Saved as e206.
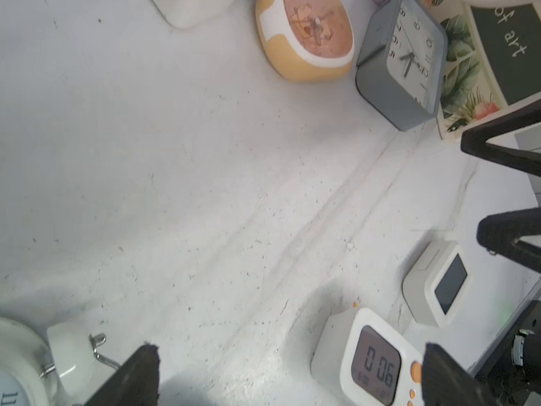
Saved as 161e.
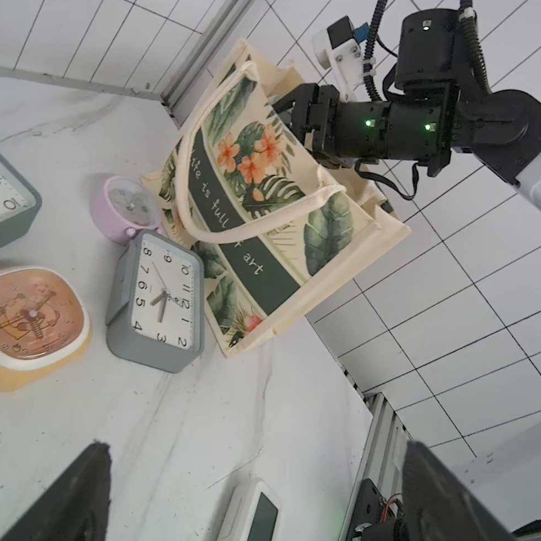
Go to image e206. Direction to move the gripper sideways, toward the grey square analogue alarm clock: right.
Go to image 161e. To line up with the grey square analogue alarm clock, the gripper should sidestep left.
